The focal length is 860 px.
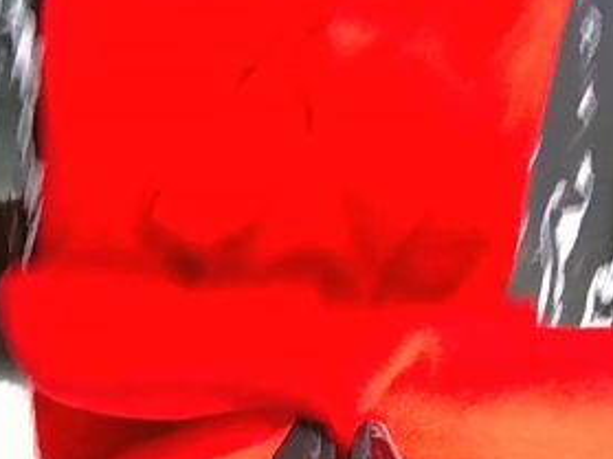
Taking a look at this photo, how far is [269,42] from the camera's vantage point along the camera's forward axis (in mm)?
314

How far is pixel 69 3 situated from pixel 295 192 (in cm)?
9.7

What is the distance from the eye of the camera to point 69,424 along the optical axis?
26.4 centimetres

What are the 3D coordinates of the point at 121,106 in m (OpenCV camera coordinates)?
(-0.060, -0.040, 0.293)

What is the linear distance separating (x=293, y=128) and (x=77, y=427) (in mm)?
130

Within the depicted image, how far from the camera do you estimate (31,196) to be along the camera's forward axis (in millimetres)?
289

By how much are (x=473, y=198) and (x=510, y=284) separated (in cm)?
5.6

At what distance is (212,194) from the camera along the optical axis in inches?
11.89

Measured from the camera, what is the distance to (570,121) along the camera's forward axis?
0.408 metres

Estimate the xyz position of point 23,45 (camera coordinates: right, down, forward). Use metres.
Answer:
(-0.089, -0.058, 0.285)

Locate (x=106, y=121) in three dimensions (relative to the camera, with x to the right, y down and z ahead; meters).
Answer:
(-0.065, -0.035, 0.291)

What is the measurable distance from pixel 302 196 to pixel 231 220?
2.9cm

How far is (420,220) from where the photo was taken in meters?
0.348

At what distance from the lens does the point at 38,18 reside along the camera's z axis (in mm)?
287

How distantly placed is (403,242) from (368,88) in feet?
0.201

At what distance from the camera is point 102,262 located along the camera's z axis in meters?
0.290

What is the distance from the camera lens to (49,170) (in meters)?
0.289
